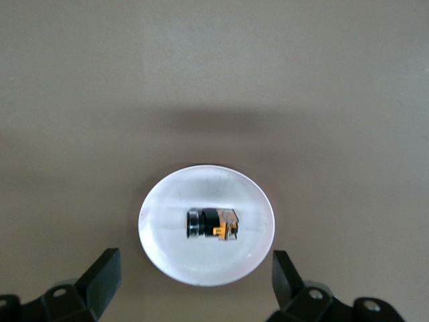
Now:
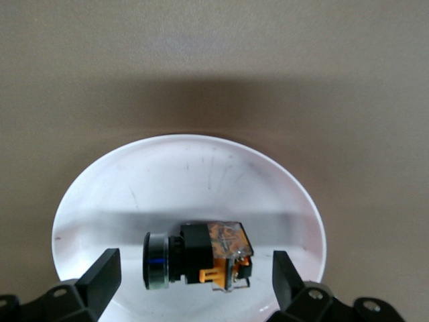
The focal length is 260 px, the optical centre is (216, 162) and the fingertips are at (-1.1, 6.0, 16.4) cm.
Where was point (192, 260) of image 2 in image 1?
[210, 223]
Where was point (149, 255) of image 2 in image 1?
[190, 221]
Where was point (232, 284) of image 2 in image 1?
[228, 237]
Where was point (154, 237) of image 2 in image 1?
[191, 213]
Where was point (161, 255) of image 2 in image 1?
[195, 221]
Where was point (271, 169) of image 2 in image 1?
[249, 183]
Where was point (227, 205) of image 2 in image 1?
[226, 199]
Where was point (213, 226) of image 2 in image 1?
[219, 210]
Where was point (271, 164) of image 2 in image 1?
[248, 180]
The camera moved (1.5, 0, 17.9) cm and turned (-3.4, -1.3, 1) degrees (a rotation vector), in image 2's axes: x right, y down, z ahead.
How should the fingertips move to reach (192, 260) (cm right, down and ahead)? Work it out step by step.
Match in image 1: (210, 223)
Lens distortion: small
Corrected for the turn = (210, 223) rotated by (3.4, 1.3, -1) degrees = (217, 207)
Shift in y = 207 - 260 = -53 px
Pixels from centre = 207 - 162 = 45 px
Depth = (focal length * move down - pixels from centre * move ahead) / shift = (260 * 0 - 45 * 17.9) / (-53) = (0 - 805.5) / (-53) = -805.5 / (-53) = 15.2 cm
Right of the camera = (x - centre x) * depth / focal length = (192 - 216) * 15.2 / 260 = -1.4 cm
Down from the camera = (y - centre y) * depth / focal length = (260 - 162) * 15.2 / 260 = 5.7 cm
Offset = (right, down, depth) - fingertips = (-1.4, 5.7, 15.2) - (-1.1, 6.0, 16.4) = (-0.3, -0.3, -1.2) cm
Between the fingers? yes
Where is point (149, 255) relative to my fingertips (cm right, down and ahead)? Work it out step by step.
Match in image 1: (190, 221)
Lens distortion: small
Corrected for the turn = (190, 221) rotated by (3.4, 1.3, -1) degrees = (197, 205)
Shift in y = 205 - 255 = -50 px
Pixels from centre = 205 - 162 = 43 px
Depth = (focal length * move down - pixels from centre * move ahead) / shift = (260 * 0 - 43 * 17.9) / (-50) = (0 - 769.7) / (-50) = -769.7 / (-50) = 15.4 cm
Right of the camera = (x - centre x) * depth / focal length = (149 - 216) * 15.4 / 260 = -4.0 cm
Down from the camera = (y - centre y) * depth / focal length = (255 - 162) * 15.4 / 260 = 5.5 cm
Offset = (right, down, depth) - fingertips = (-4.0, 5.5, 15.4) - (-1.1, 6.0, 16.4) = (-2.9, -0.5, -1.0) cm
Between the fingers? maybe
